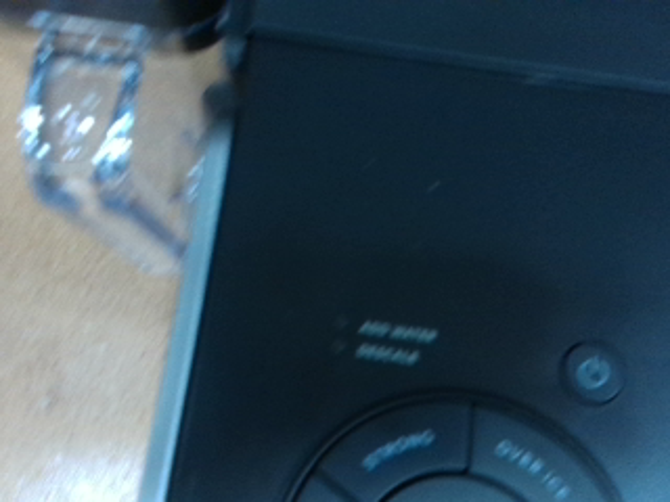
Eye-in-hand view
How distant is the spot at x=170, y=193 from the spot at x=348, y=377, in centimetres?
11.7 cm
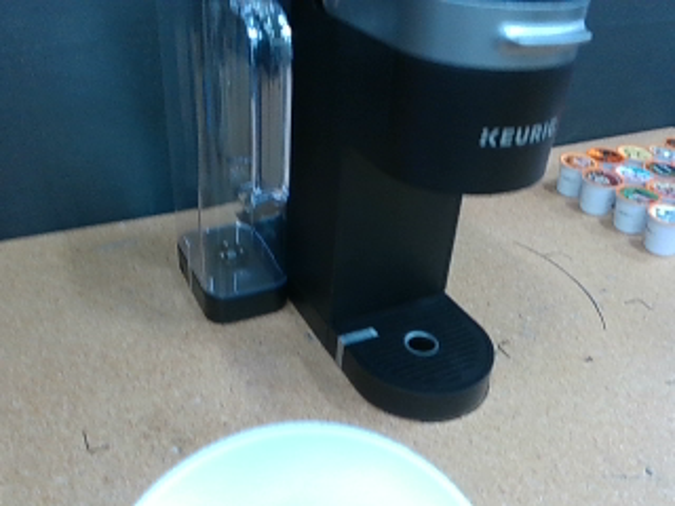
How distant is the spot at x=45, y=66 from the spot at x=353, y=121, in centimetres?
33.9 cm
